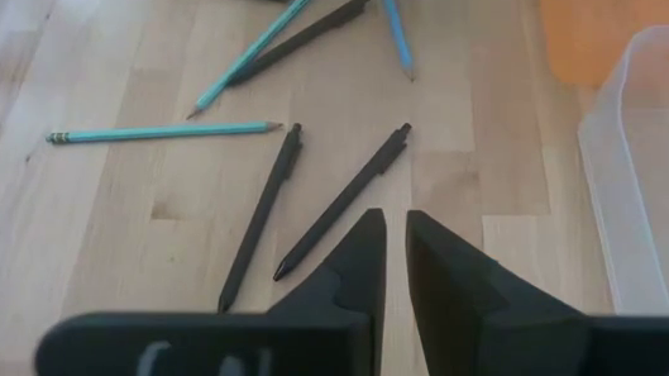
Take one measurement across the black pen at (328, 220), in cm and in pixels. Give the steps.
True size ≈ 14.4 cm
Edge pixels: (276, 280), (410, 128)
Size in pixels = √((410 - 276)² + (280 - 128)²) = 203 px
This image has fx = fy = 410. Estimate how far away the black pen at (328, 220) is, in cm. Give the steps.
Distance = focal length · true size / size in pixels = 410 · 14.4 / 203 = 29.1 cm
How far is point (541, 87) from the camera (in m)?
0.320
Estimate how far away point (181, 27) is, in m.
0.362
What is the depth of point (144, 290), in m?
0.274
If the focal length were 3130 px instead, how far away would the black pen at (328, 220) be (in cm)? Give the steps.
Distance = focal length · true size / size in pixels = 3130 · 14.4 / 203 = 222.0 cm
